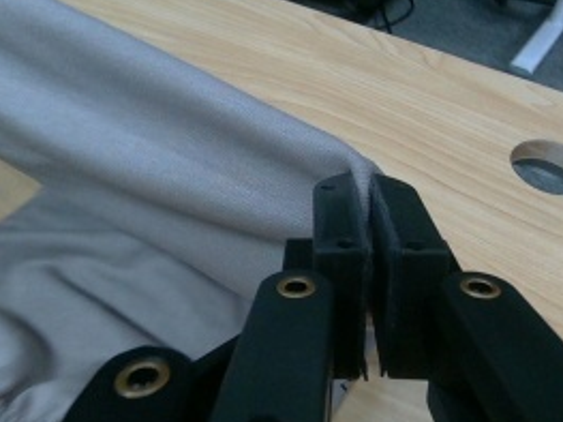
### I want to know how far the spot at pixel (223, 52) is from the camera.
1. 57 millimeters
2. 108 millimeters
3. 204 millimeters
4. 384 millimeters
4

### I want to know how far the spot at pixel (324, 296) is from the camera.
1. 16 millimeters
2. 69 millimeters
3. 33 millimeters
2

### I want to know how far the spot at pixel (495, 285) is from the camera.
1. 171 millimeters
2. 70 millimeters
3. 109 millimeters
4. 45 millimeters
2

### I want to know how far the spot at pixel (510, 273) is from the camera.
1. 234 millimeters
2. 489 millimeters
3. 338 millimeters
1

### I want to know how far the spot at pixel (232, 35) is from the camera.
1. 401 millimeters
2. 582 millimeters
1

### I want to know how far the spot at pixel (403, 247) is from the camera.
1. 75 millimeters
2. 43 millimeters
1

